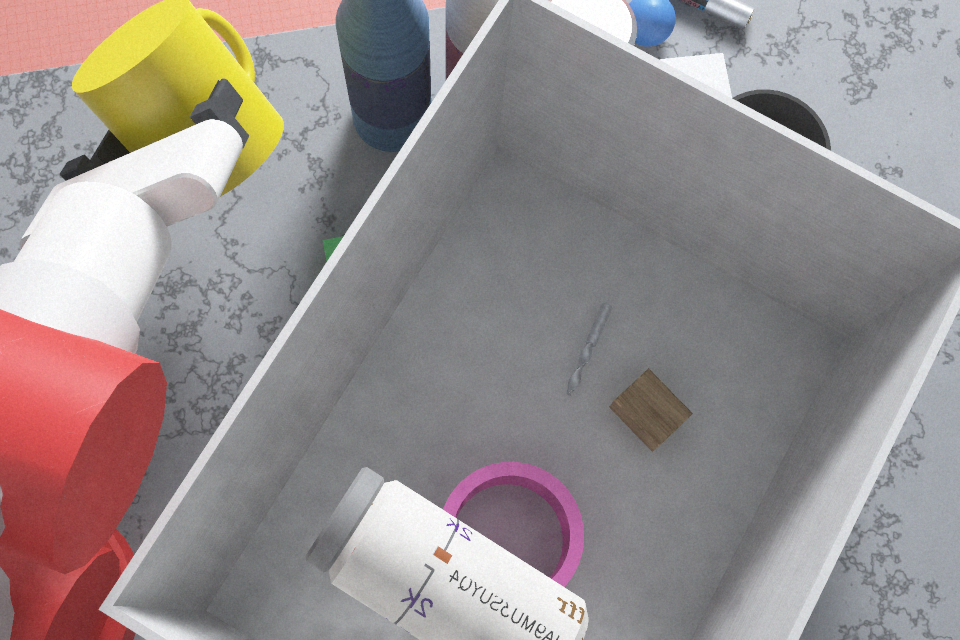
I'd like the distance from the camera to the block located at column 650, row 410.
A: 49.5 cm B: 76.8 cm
B
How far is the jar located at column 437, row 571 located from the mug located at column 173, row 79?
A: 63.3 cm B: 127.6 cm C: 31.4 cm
C
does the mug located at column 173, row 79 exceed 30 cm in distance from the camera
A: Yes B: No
A
